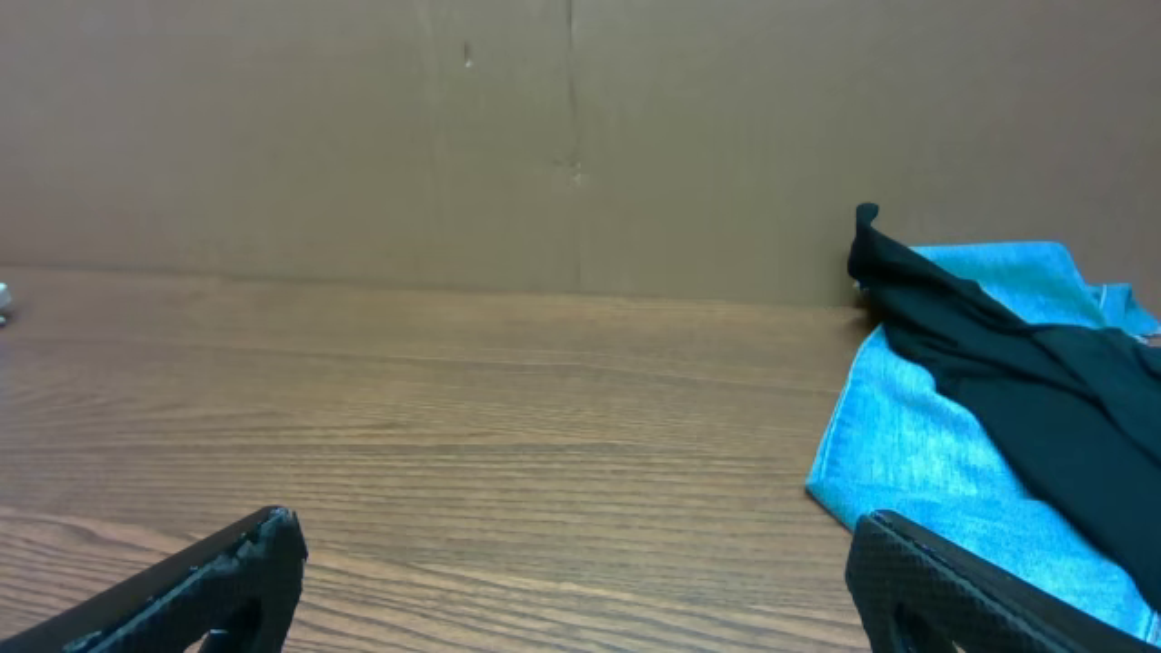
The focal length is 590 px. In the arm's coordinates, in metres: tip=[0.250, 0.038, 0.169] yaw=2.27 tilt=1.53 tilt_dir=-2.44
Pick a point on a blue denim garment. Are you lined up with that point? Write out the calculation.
Blue denim garment: at (909, 461)
Going straight down, the gripper lands: below the image
Offset right in the image: about 0.210 m
Offset up in the image: about 0.227 m
Image right, in the arm's axes = (cos(yaw), sin(yaw)) = (cos(2.27), sin(2.27)) = (-0.644, 0.765)
Image up, in the arm's axes = (-sin(yaw), cos(yaw)) = (-0.765, -0.644)
Move = offset right * image right + offset up * image up = 0.210 * (-0.644, 0.765) + 0.227 * (-0.765, -0.644) = (-0.309, 0.014) m
Goal = tip + move = (0.250, 0.038) + (-0.309, 0.014) = (-0.059, 0.052) m
Distance to move = sqrt((-0.309)^2 + 0.014^2) = 0.309 m
Lined up (within 0.02 m)? 0.309 >= 0.02, so no
